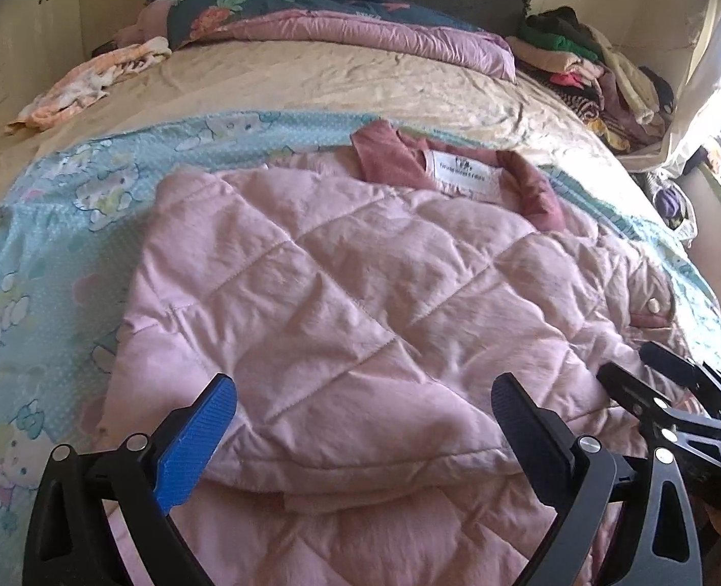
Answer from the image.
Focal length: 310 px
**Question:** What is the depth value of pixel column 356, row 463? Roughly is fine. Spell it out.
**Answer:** Four inches.

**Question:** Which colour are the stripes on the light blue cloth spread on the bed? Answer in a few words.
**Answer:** It has no stripes; it's printed with cartoon characters.

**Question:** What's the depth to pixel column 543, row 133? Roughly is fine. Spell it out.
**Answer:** Twenty-two inches.

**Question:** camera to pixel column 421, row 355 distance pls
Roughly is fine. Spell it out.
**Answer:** Five inches.

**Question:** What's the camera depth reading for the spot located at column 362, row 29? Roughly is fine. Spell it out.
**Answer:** Twenty-seven inches.

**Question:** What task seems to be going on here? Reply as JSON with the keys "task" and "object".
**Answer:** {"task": "folding clothing", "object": "pink quilted jacket"}

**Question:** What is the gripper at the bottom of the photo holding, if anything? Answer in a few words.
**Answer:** Nothing; its jaws are open.

